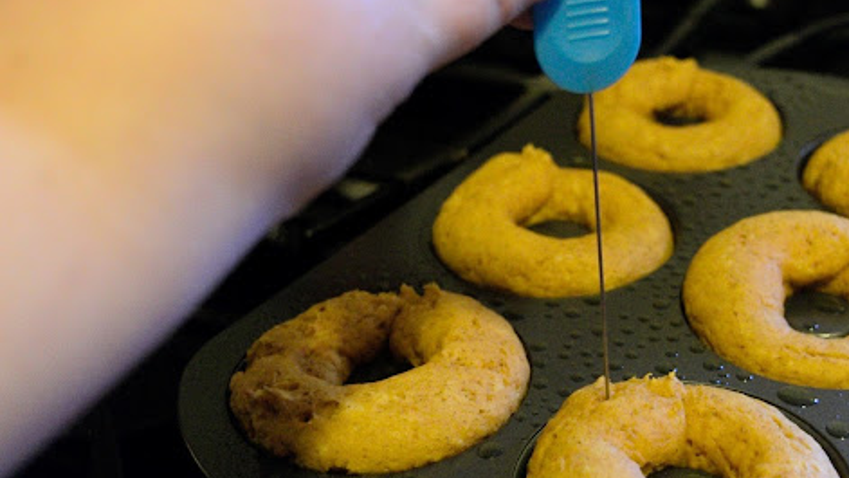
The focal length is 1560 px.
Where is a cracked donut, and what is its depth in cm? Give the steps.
Location: (384, 408)
Edge pixels: (229, 401), (525, 361)
Span in pixels = sqrt((525 - 229)^2 + (401 - 361)^2) = 299 px
Actual span: about 8.9 cm
Depth = focal length * actual span / span in pixels = 1560 * 8.9 / 299 = 46.4 cm
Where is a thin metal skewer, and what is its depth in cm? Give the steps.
Location: (601, 255)
Edge pixels: (590, 92), (608, 399)
Span in pixels = sqrt((608 - 590)^2 + (399 - 92)^2) = 308 px
Actual span: about 9.3 cm
Depth = focal length * actual span / span in pixels = 1560 * 9.3 / 308 = 47.1 cm
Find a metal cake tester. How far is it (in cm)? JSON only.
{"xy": [592, 38], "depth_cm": 43.1}
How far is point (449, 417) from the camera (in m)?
0.456
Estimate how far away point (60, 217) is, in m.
0.328
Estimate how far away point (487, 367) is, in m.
0.476
